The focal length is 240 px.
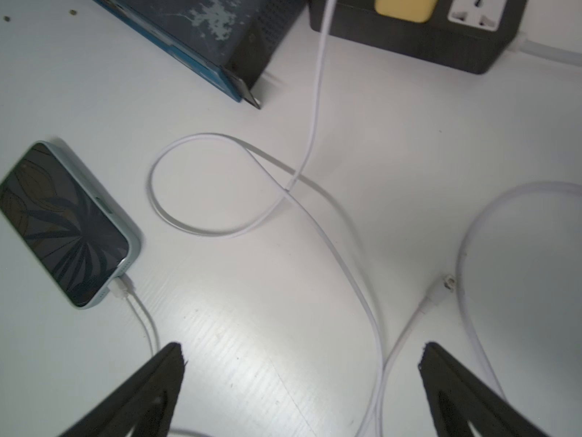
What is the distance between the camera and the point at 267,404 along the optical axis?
0.629ft

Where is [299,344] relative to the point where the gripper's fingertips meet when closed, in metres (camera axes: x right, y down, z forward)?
(0.002, 0.043, 0.097)

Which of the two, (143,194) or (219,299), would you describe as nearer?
(219,299)

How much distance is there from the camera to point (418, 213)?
190 mm

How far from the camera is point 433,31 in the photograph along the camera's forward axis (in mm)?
176

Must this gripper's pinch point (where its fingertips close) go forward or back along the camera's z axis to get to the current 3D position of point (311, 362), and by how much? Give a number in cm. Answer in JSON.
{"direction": "forward", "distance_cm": 9.4}

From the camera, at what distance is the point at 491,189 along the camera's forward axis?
0.183m

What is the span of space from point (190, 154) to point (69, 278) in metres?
0.144

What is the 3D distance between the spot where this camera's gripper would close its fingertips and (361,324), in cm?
10.7

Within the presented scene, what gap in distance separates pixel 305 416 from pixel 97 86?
34.2 cm

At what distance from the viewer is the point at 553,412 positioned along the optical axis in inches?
6.28

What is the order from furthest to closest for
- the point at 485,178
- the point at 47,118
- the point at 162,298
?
the point at 47,118, the point at 162,298, the point at 485,178

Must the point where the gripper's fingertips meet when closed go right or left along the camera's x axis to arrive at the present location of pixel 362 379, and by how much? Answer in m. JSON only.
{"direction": "right", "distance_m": 0.049}

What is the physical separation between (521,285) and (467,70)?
0.162 metres

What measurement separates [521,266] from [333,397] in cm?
16.6

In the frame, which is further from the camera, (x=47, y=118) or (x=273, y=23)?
(x=47, y=118)

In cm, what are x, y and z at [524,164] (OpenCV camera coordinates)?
(18.1, -3.9, 18.1)

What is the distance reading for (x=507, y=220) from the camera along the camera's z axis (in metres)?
0.178

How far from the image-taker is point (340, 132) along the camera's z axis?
0.682ft

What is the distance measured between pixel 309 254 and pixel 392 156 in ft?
0.334

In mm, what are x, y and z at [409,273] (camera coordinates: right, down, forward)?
(91, 39, 186)

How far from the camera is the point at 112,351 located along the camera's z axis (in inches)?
8.56

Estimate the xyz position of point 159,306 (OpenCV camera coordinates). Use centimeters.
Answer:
(-11.1, 6.9, 21.5)

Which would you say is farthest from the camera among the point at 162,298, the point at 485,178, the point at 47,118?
the point at 47,118

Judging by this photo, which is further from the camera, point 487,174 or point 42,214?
point 42,214

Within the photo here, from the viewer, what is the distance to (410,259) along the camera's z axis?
0.612 feet

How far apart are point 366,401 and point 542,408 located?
11.7 centimetres
